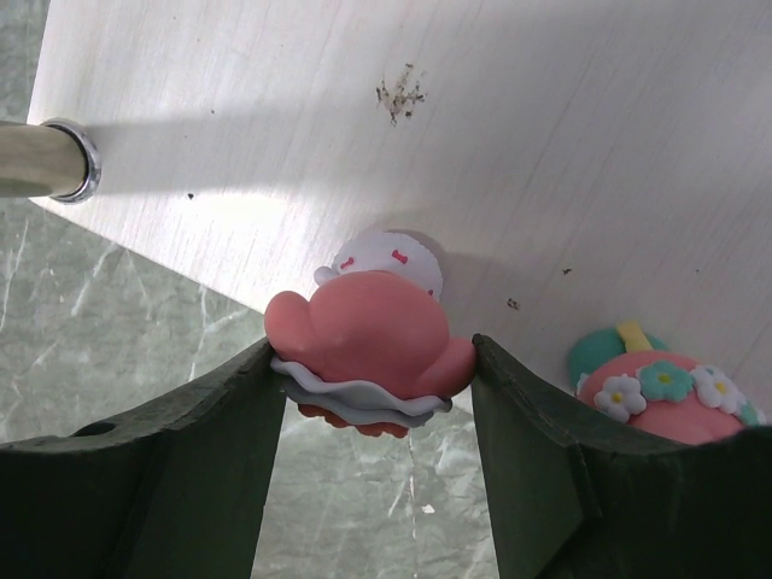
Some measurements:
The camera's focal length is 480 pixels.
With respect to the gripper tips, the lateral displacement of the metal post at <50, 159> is 11.3 centimeters to the left.
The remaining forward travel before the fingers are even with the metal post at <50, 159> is 5.4 centimeters.
